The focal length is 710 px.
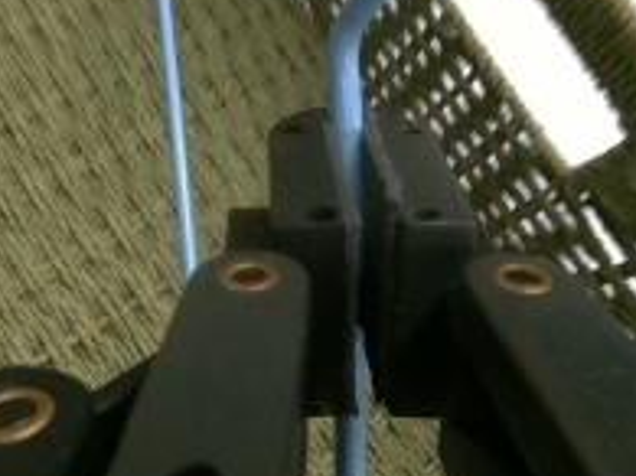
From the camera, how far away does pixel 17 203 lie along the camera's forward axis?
21.6cm

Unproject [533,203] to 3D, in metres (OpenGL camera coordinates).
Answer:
(0.070, 0.011, -0.231)

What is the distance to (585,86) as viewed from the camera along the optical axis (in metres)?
0.333

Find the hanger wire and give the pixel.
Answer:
(353,115)

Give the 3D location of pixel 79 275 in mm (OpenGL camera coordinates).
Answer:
(-73, -11, -216)

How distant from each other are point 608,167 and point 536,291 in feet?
0.448

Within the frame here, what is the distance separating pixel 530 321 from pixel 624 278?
0.524ft

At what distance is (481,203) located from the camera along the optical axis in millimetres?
253

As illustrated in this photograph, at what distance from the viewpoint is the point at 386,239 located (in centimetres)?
9.0

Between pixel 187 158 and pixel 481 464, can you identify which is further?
pixel 187 158

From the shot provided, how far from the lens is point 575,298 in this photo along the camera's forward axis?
7.7 centimetres

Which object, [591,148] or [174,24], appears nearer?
[174,24]

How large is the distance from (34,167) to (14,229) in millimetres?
21

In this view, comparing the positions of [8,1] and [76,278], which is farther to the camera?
[8,1]

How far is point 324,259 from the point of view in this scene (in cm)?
9.0

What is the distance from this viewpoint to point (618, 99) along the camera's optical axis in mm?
186

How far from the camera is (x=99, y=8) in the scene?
24.7 cm
